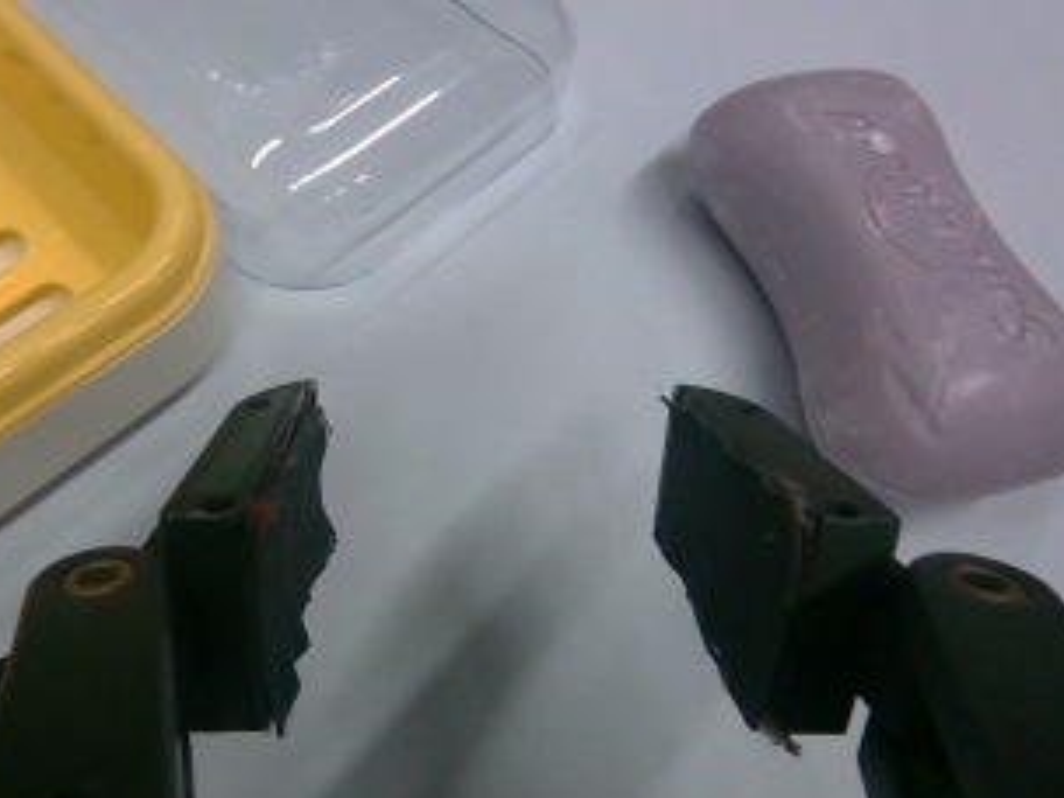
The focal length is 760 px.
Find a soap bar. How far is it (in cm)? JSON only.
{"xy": [946, 365], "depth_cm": 12.1}
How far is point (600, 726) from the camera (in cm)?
12.5
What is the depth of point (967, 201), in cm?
13.5
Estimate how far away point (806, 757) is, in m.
0.125
